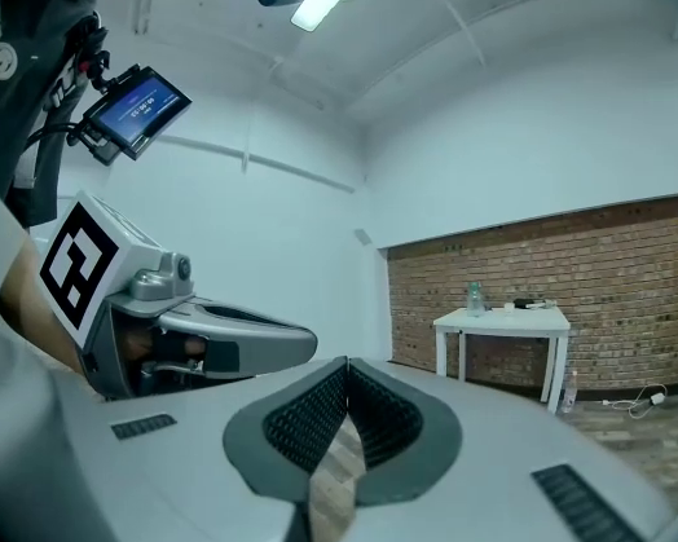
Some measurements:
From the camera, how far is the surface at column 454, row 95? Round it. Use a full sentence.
The camera sees the surface at column 454, row 95 at a depth of 135 centimeters.
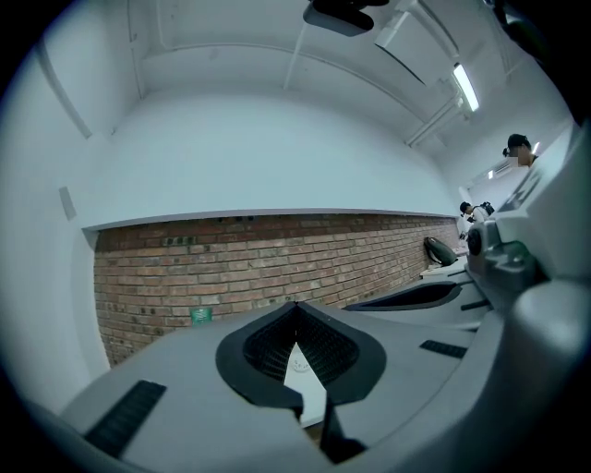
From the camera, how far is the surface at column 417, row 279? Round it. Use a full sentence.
The camera sees the surface at column 417, row 279 at a depth of 118 centimeters.
